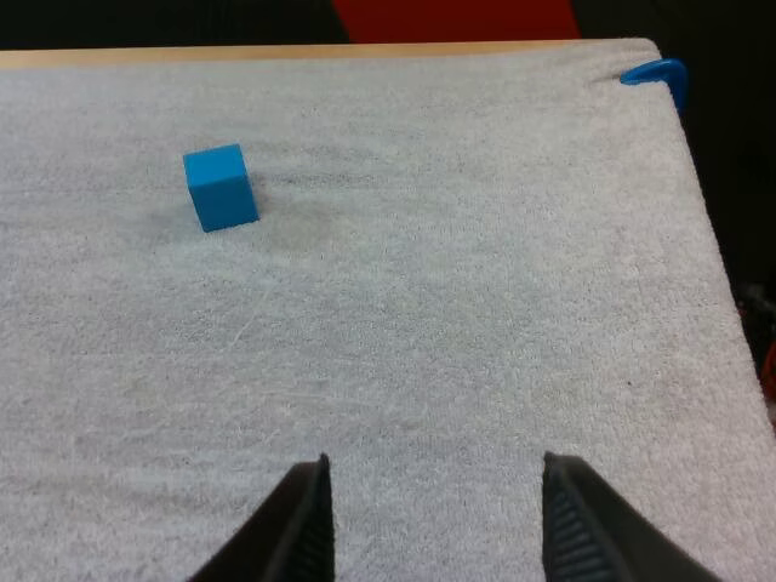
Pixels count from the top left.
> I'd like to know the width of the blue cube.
~3.8 centimetres
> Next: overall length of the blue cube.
~5.5 centimetres
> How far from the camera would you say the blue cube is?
~49.5 centimetres
